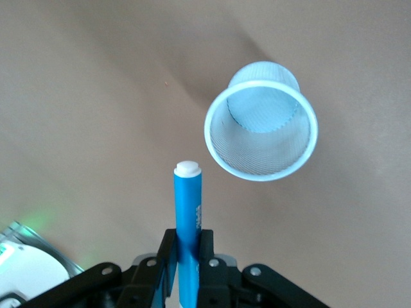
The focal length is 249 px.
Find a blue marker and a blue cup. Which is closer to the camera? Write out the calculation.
Blue marker: pixel (187, 212), depth ≈ 13.9 cm
Blue cup: pixel (262, 128), depth ≈ 29.0 cm
Compare the depths: 13.9 < 29.0
Closer to the camera: blue marker
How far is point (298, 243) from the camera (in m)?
0.38
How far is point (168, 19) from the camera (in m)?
0.26
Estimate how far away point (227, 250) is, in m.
0.42
